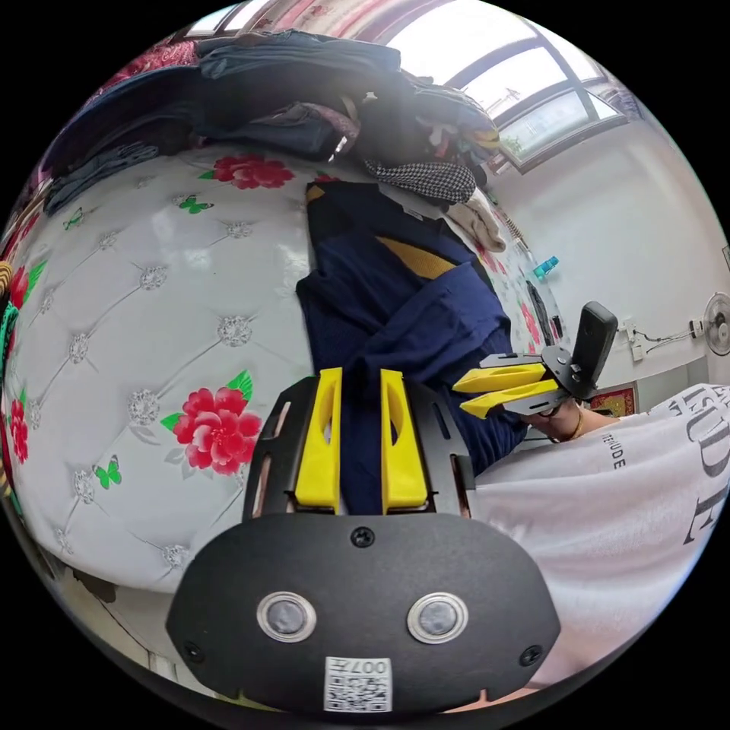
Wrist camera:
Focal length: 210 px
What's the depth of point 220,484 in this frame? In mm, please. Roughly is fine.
152 mm
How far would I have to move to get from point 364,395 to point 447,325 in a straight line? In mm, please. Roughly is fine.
217 mm
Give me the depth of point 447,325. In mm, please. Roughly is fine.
362 mm
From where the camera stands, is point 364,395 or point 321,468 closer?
point 321,468
